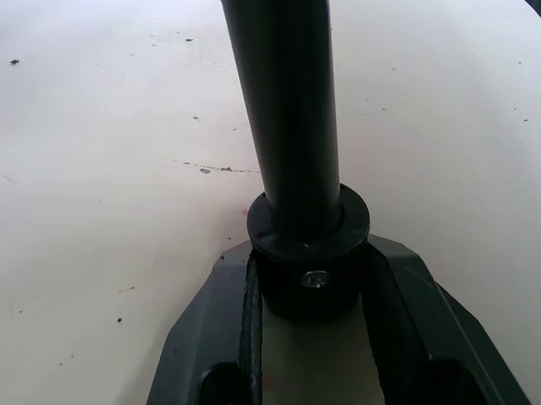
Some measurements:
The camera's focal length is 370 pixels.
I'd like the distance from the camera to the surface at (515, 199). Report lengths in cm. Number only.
12.2

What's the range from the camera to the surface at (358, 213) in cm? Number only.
8.2

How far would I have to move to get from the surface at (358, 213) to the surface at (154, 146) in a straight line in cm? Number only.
9.9

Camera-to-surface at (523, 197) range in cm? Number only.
12.2

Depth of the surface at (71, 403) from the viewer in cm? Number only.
8.5

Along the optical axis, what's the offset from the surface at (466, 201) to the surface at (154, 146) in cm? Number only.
2.9

